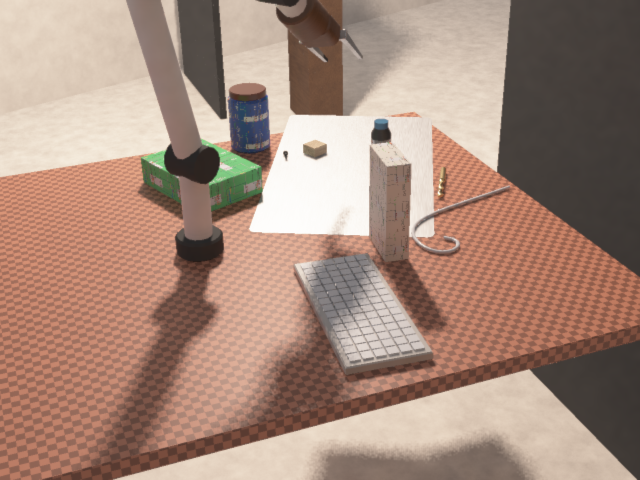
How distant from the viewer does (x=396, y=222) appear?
1.506 meters

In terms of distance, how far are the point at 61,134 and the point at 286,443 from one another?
2240mm

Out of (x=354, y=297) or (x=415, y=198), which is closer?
(x=354, y=297)

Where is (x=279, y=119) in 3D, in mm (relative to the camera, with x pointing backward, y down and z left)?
(-4013, -532, 179)

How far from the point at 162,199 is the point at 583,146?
0.912 metres

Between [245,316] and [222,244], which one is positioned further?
[222,244]

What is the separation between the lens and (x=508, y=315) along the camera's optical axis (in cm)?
139.0

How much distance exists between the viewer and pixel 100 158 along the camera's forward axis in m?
3.668

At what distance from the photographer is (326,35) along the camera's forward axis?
163.5 centimetres

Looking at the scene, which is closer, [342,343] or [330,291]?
[342,343]

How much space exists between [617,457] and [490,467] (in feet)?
0.962

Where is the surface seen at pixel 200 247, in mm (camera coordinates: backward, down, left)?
(-1535, 13, 202)

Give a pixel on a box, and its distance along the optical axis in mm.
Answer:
[389,201], 1484 mm

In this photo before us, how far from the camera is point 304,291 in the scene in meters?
1.457

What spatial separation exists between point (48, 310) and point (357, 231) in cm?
55.1

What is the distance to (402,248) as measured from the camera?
1.533 metres

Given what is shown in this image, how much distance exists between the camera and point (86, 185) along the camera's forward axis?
183.3 cm

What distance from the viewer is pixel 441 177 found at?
1.807m
